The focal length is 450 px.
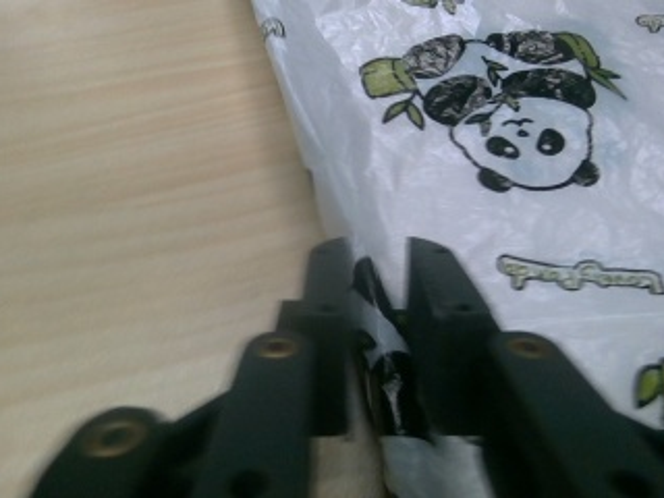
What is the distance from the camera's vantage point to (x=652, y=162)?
0.451 ft

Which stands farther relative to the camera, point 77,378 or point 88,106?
point 88,106

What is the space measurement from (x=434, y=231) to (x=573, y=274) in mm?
35

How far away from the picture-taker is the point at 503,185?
0.127 m

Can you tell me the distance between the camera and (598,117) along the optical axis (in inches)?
5.83

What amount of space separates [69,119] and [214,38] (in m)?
0.059

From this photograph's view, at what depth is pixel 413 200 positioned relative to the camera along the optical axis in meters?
0.121

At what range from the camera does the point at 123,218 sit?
0.128 meters

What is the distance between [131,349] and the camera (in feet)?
0.363

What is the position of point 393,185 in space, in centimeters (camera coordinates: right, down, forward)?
(1.7, -1.7, 12.4)

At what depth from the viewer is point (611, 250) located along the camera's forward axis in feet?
0.377

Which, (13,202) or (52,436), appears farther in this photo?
(13,202)

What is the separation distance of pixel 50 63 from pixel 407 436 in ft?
0.549

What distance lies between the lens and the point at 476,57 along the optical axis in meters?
0.161

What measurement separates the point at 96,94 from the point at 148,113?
0.020m

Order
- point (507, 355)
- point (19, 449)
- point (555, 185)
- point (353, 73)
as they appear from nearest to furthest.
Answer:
point (507, 355) → point (19, 449) → point (555, 185) → point (353, 73)

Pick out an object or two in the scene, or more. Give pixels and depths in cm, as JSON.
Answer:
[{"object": "panda-print bag", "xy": [557, 156], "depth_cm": 13.5}]

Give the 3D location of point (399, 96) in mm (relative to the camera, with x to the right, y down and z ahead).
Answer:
(22, -50, 147)
